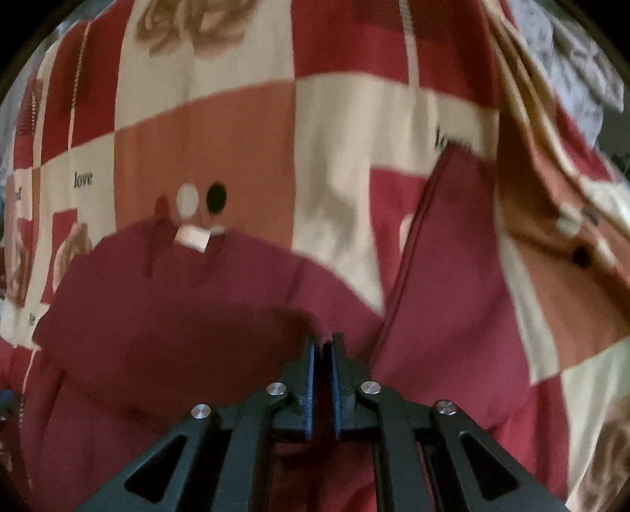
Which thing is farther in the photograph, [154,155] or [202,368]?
[154,155]

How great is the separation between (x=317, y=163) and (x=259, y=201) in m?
0.069

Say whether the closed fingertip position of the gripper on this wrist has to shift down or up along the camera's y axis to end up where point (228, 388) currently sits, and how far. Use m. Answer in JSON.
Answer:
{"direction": "down", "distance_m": 0.033}

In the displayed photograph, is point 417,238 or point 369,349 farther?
point 417,238

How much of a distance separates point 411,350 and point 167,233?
27.1 cm

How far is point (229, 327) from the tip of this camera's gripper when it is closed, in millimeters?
74

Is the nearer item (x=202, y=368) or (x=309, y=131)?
(x=202, y=368)

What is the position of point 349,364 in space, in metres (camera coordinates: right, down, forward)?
(0.013, 0.035, 0.092)

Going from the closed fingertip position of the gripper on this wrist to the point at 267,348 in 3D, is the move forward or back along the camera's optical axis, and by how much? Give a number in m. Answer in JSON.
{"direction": "forward", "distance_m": 0.021}

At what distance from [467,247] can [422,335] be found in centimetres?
12.6

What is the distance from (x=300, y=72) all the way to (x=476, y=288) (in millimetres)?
270

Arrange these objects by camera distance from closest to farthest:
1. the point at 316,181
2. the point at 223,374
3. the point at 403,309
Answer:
the point at 223,374
the point at 403,309
the point at 316,181

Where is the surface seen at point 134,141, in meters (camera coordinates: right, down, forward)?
(-0.227, -0.169, 0.202)

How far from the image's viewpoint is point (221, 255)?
21.9 cm

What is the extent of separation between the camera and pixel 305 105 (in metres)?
0.196

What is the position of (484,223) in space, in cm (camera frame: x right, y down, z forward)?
(19.3, -6.1, 22.5)

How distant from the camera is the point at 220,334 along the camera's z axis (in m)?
0.161

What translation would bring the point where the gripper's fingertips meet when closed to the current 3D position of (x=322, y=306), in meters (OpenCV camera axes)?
(0.003, -0.015, 0.045)

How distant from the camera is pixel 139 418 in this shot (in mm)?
114

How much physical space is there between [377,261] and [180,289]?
18.0 centimetres

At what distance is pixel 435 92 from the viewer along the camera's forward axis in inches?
7.31

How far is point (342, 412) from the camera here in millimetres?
67

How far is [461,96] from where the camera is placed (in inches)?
7.15

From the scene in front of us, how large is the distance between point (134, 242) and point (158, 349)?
0.171 m

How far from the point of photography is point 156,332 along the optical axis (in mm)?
160

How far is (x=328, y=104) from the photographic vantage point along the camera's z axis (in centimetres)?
19.5

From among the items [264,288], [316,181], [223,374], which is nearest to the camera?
[223,374]
